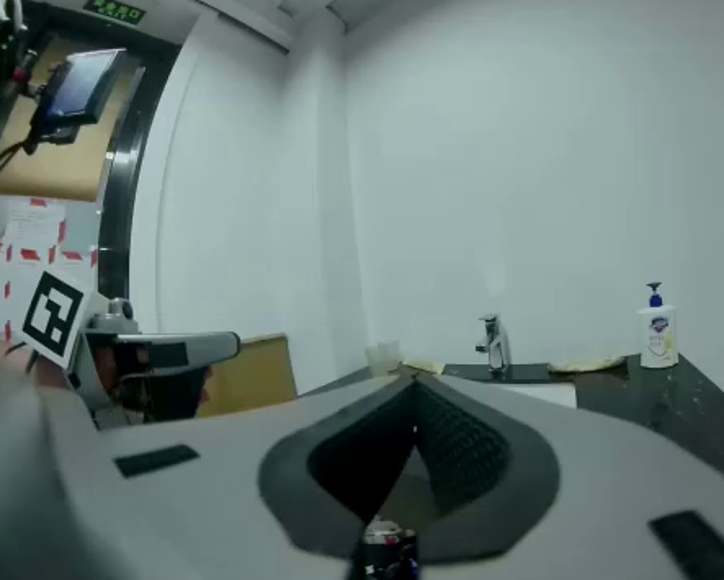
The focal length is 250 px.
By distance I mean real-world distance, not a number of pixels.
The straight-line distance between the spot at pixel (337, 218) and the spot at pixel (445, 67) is 31.2 inches.
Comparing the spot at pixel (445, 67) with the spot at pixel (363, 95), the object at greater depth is the spot at pixel (363, 95).
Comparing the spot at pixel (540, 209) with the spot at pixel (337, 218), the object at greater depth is the spot at pixel (337, 218).
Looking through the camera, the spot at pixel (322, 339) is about 38.5 inches away.
